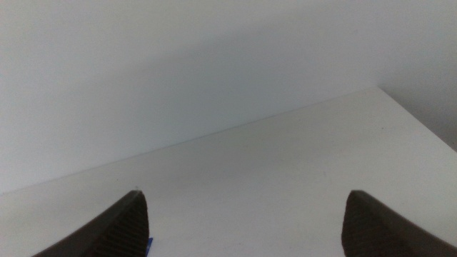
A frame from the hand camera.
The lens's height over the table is 265 millimeters.
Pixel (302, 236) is 0 millimeters above the table.
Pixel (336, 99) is 0 millimeters above the table.
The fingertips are 187 millimeters off the table.
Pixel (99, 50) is 225 millimeters above the table.
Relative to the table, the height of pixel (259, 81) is 80 millimeters.
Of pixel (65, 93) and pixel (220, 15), pixel (65, 93) is lower.
